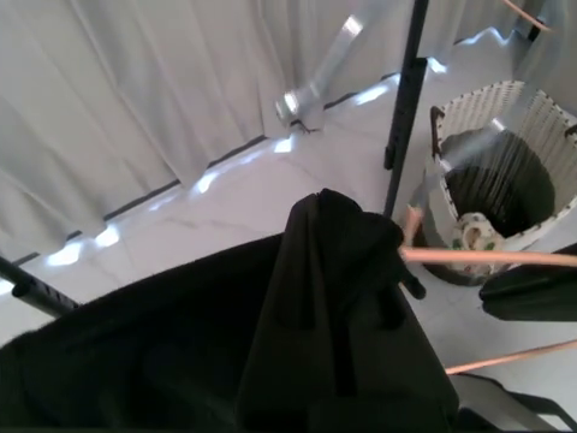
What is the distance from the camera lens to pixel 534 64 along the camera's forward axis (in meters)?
1.570

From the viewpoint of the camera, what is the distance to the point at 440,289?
1218 mm

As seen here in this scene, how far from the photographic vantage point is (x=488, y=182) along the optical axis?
1.260 meters

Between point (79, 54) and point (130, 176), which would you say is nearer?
point (79, 54)

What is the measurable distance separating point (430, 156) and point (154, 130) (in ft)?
2.799

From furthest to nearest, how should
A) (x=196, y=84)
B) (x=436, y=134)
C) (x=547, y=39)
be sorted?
(x=547, y=39)
(x=196, y=84)
(x=436, y=134)

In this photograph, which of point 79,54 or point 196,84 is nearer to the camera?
point 79,54

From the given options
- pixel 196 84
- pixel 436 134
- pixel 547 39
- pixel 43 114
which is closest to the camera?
pixel 436 134

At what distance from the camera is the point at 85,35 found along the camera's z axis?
3.290ft

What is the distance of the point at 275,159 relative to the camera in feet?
5.076

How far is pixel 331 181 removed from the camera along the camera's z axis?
146.8cm

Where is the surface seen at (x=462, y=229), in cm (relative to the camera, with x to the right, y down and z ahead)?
(35.5, 2.6, 79.5)

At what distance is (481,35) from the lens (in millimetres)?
1828

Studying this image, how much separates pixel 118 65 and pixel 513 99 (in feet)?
3.627

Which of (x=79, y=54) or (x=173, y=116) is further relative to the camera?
(x=173, y=116)

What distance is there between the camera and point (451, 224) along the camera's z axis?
0.861m

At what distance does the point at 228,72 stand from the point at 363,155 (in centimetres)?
58.8

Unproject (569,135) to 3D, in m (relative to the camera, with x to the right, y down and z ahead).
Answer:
(0.666, -0.193, 0.920)

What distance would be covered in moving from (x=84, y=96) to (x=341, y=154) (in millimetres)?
904

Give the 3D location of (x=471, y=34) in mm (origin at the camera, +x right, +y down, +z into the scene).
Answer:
(848, -842, 1798)

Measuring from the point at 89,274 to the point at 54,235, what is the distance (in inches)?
7.20

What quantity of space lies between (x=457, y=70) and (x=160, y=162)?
4.362 feet

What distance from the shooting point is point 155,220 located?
1439 mm
